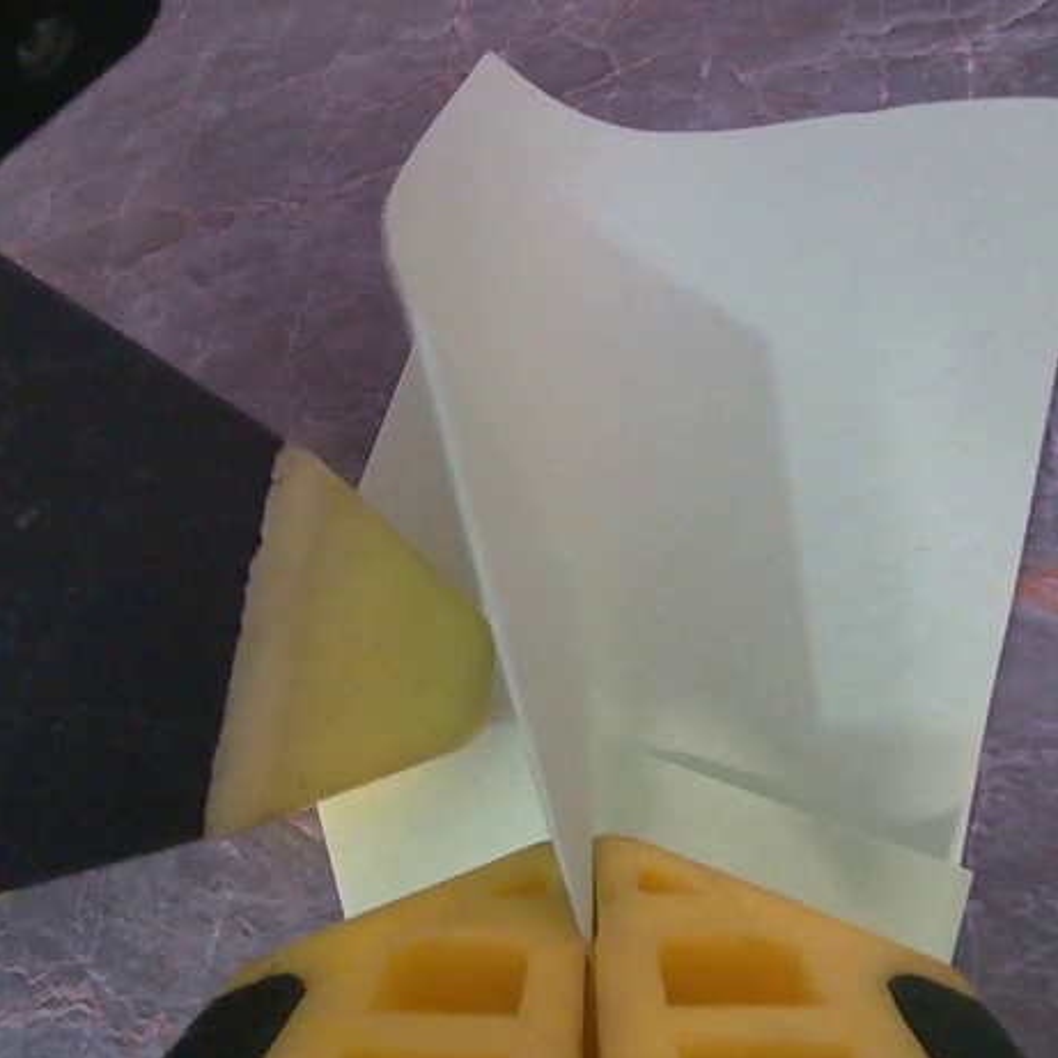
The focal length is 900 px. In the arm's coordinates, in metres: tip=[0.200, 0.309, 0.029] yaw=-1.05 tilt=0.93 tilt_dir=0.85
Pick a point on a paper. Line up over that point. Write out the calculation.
Paper: pixel (737, 368)
Spot straight below the gripper: (646, 886)
Gap right in the picture ≈ 0.016 m
Gap up in the picture ≈ 0.067 m
Picture right, in the arm's axes = (cos(yaw), sin(yaw)) = (cos(-1.05), sin(-1.05)) = (0.498, -0.867)
Picture up, in the arm's axes = (-sin(yaw), cos(yaw)) = (0.867, 0.498)
Move = gap right * picture right + gap up * picture up = 0.016 * (0.498, -0.867) + 0.067 * (0.867, 0.498) = (0.066, 0.019) m
New position = tip + move = (0.200, 0.309) + (0.066, 0.019) = (0.266, 0.328) m
Distance to move = sqrt(0.066^2 + 0.019^2) = 0.069 m
Already lined up (within 0.02 m)? 0.069 >= 0.02, so no
